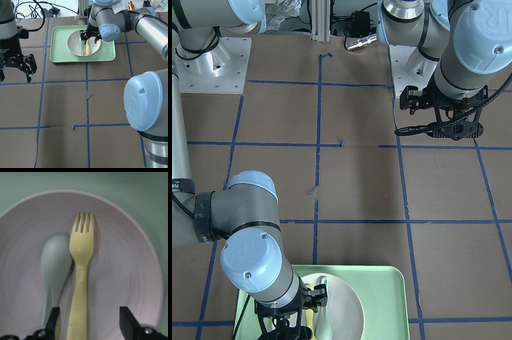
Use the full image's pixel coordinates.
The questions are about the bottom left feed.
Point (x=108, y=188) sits 18.1 centimetres from the camera.
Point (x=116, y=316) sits 17.8 centimetres from the camera.
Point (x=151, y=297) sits 16.0 centimetres from the camera.
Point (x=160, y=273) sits 15.1 centimetres from the camera.
